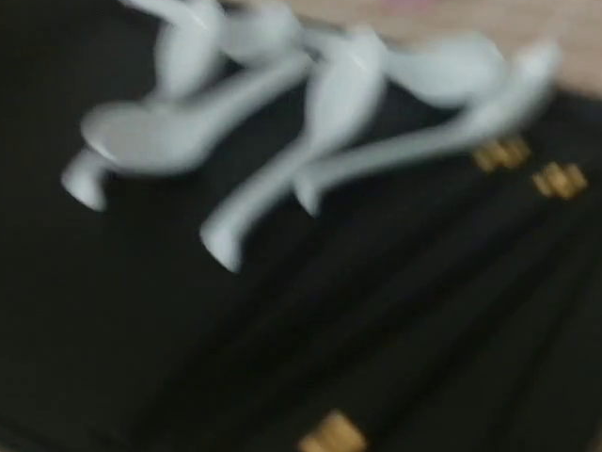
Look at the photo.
- Which is the far one, the surface at x=94, y=355 or the surface at x=318, y=160?
Options: the surface at x=318, y=160 | the surface at x=94, y=355
- the surface at x=318, y=160
- Give me the range from the camera to the surface at x=419, y=209.
Options: 11.7 centimetres | 21.0 centimetres | 37.7 centimetres
- 37.7 centimetres
- What's the z-distance of the surface at x=298, y=434 from the camera?
Options: 17.9 centimetres | 29.0 centimetres
- 29.0 centimetres
- whats closer to the camera the surface at x=38, y=91 or the surface at x=94, y=174
Options: the surface at x=38, y=91 | the surface at x=94, y=174
- the surface at x=94, y=174
- So how far is the surface at x=298, y=434 from the surface at x=94, y=174?
Options: 68.5 centimetres | 16.5 centimetres | 33.6 centimetres
- 16.5 centimetres
